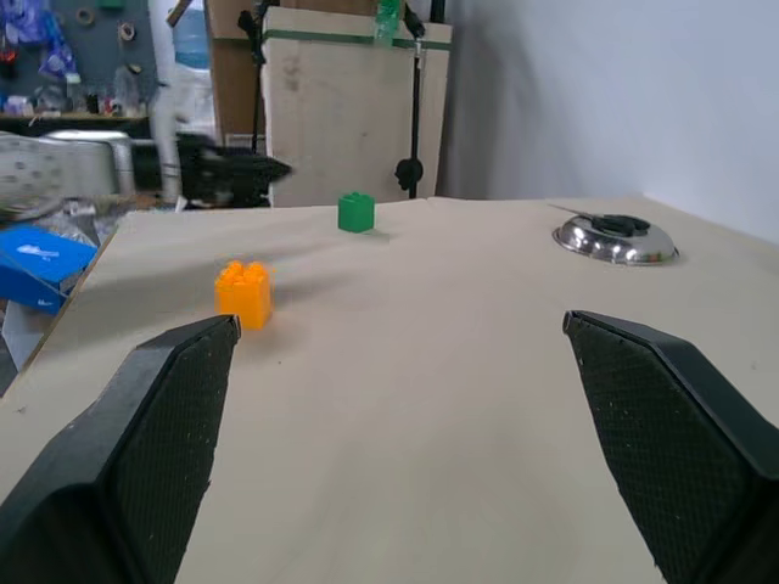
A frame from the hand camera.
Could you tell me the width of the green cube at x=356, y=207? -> about 4.4 cm
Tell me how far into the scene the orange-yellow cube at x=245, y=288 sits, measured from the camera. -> about 35.0 cm
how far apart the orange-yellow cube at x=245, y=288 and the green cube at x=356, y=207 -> about 26.7 cm
